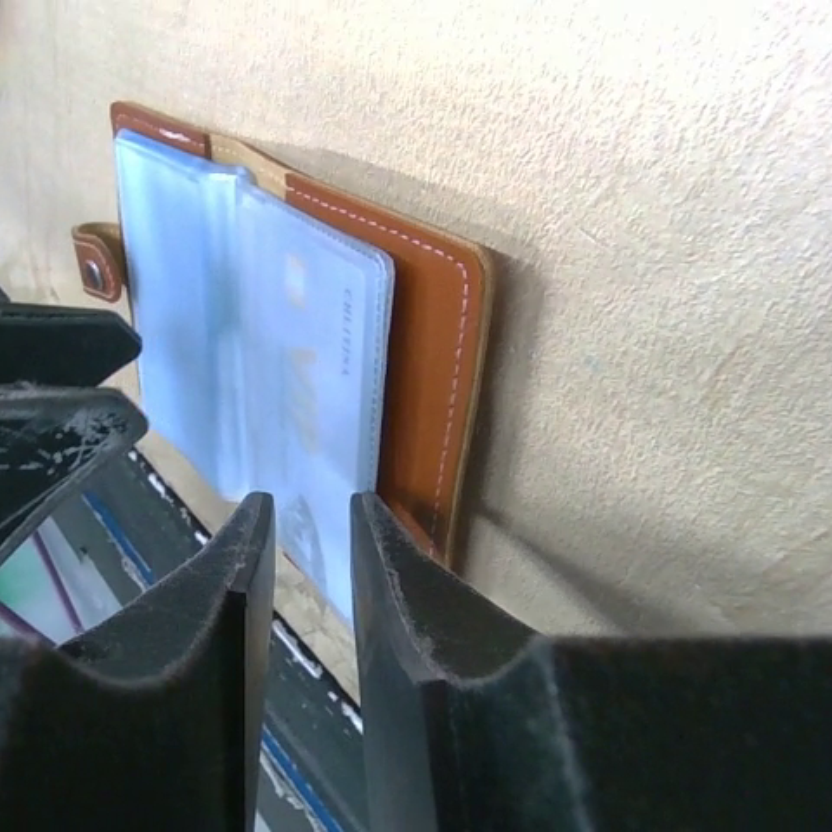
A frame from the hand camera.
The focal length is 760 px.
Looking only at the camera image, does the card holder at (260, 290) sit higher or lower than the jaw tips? The card holder at (260, 290) is higher in the camera image.
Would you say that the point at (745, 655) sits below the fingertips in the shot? Yes.
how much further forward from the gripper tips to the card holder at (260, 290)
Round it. Depth-wise, along the approach, the card holder at (260, 290) lies in front of the fingers by 2 inches.
